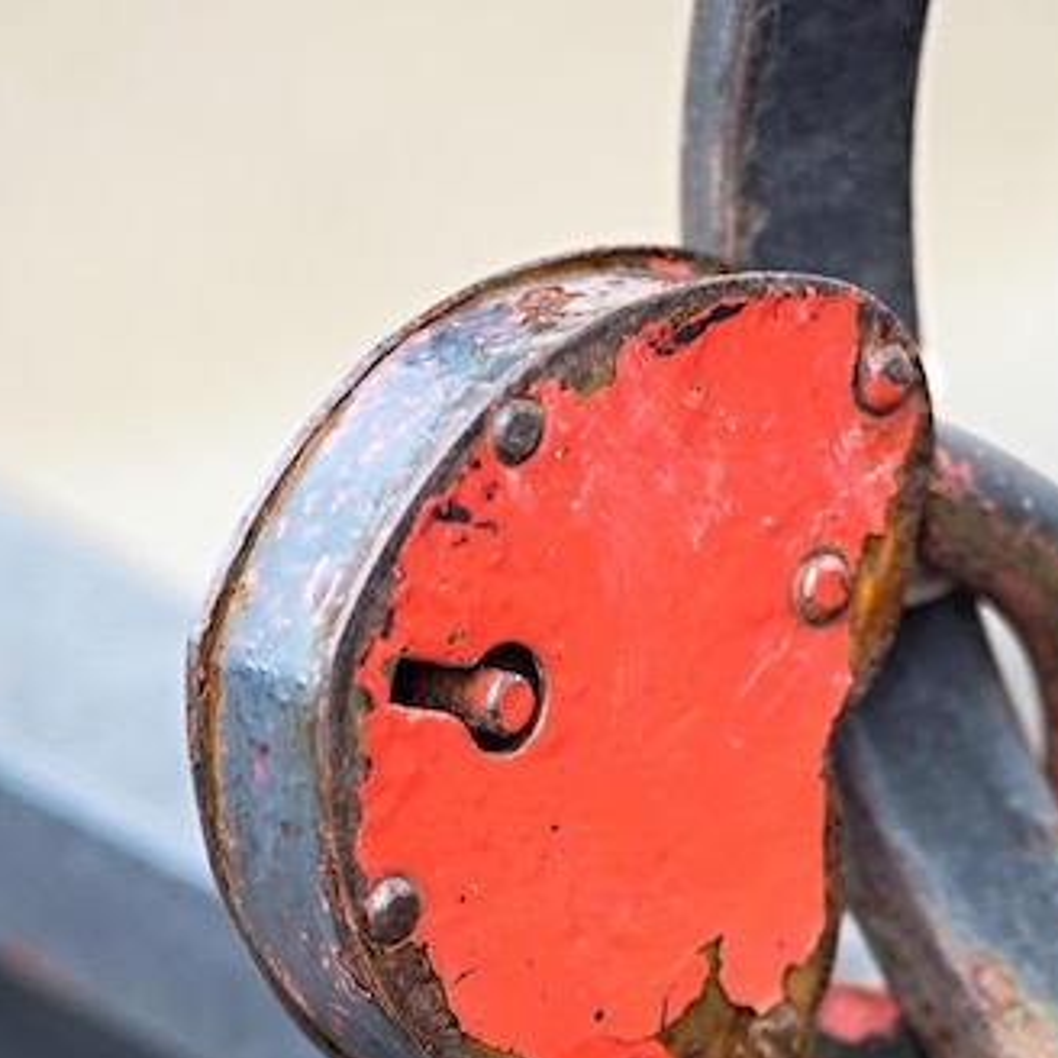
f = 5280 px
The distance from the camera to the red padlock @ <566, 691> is 41 centimetres.
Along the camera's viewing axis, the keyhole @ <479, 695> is 41 centimetres out.
